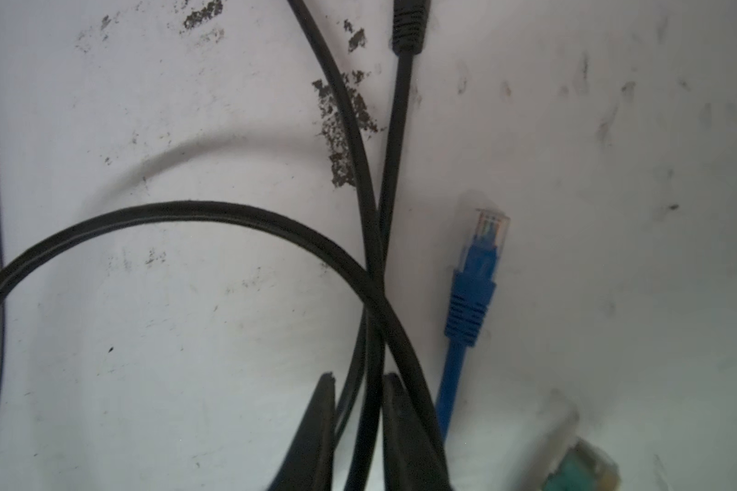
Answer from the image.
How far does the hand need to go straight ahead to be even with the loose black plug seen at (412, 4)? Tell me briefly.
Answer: Roughly 81 mm.
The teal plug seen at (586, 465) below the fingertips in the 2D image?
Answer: Yes.
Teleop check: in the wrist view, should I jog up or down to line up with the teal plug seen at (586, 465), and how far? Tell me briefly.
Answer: That's 26 mm down, gripper frame.
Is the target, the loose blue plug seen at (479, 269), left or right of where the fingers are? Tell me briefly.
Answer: Easy: right.
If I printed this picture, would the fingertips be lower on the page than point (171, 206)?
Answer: Yes.
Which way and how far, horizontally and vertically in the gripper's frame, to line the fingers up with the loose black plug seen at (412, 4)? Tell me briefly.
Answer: Move 23 mm right and 101 mm up.
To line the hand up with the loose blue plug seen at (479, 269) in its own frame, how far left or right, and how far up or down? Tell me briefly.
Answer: You'd move 45 mm right and 21 mm up.
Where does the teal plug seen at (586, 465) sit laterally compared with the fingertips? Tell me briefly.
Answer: From here, 75 mm right.
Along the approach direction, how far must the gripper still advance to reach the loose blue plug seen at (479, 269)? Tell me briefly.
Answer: 28 mm forward.
